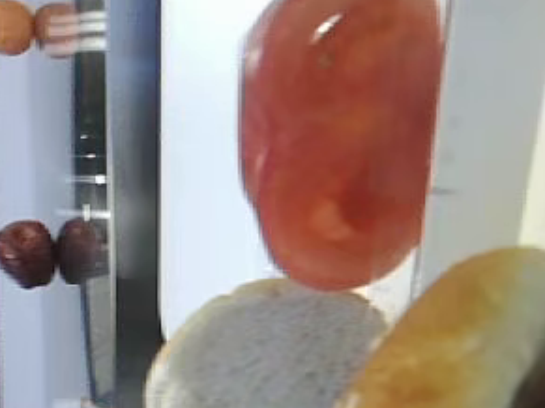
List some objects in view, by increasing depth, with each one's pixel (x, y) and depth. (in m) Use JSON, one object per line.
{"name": "dark red apple", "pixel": [79, 249], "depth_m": 1.085}
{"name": "dark red apple", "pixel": [55, 25], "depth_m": 1.193}

